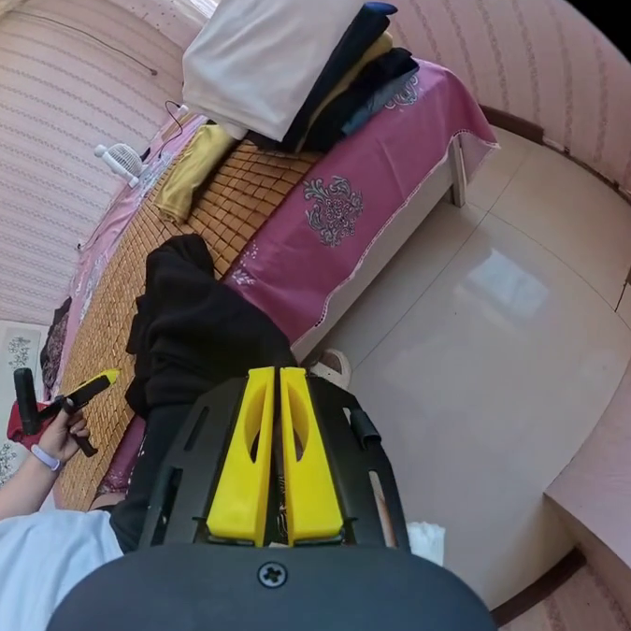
1. From where this photo was taken, how far away is the spot at pixel 443,277 in millimeters?
781 mm
2. The spot at pixel 100,236 or the spot at pixel 371,375, which one's closer?
The spot at pixel 371,375
3. From this vantage point, how far off is the spot at pixel 461,218 in millimeters?
812 mm
